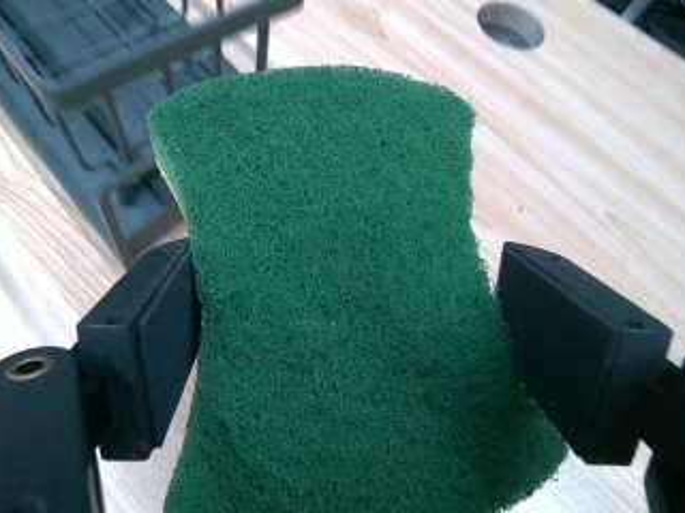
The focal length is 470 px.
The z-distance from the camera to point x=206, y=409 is 76 mm.
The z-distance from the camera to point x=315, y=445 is 76 mm.
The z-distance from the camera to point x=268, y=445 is 75 mm.
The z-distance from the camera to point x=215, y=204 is 82 mm.
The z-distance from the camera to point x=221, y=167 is 83 mm.
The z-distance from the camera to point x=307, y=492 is 74 mm.
